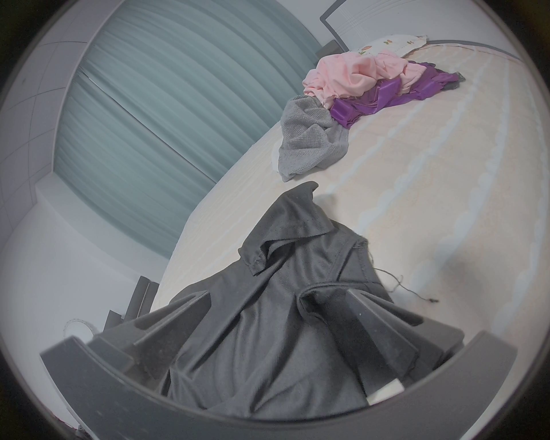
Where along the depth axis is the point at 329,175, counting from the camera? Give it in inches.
Depth: 8.6 inches.
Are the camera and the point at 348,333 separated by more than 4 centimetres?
Yes
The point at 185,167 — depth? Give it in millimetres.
Looks like 1323 millimetres.
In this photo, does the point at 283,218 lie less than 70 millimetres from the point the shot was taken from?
No
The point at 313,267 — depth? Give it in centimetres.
Close to 14.9 centimetres.
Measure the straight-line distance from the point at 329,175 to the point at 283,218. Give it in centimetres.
Close to 12.0 centimetres.
